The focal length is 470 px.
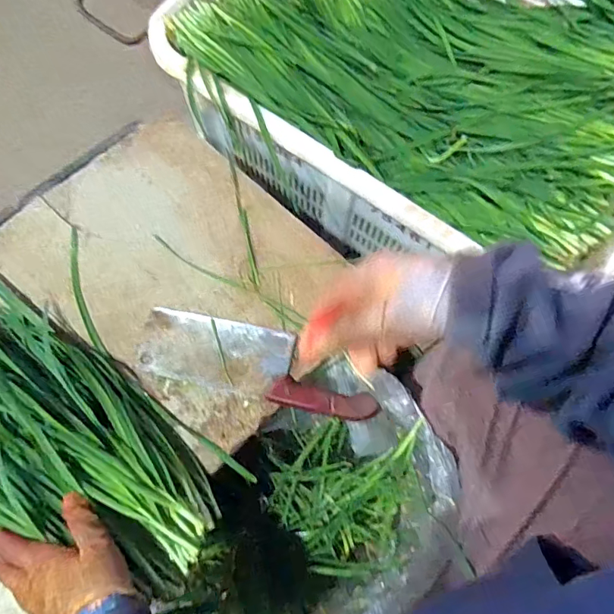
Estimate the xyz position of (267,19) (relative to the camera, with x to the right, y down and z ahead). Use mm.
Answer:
(-52, -377, 618)

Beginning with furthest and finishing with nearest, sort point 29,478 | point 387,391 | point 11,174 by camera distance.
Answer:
1. point 11,174
2. point 387,391
3. point 29,478

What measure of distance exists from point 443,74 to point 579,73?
0.178m

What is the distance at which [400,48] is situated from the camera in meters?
0.710

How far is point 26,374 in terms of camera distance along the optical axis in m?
0.514

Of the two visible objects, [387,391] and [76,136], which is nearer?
[387,391]

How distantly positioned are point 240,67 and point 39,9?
99.8 cm

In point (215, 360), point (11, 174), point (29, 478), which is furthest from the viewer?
point (11, 174)

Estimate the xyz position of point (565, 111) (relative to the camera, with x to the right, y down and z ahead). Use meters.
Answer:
(0.348, -0.263, 0.636)

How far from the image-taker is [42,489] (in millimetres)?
462

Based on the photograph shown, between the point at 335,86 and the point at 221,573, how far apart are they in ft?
2.228

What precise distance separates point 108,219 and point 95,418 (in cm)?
26.0

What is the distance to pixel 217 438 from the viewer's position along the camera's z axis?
53.2cm

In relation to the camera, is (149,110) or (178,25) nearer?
(178,25)

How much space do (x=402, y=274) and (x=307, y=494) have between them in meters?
0.414

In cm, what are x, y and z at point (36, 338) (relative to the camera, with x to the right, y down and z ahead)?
(-31.0, 3.6, 54.4)

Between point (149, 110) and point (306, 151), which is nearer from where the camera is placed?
point (306, 151)

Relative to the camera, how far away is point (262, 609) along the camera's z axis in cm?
63.4

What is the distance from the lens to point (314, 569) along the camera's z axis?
2.025 feet

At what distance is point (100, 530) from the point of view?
433 millimetres

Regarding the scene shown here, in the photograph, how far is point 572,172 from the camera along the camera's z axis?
2.078 feet

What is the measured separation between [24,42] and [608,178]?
1.358 meters

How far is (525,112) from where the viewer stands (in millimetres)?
657
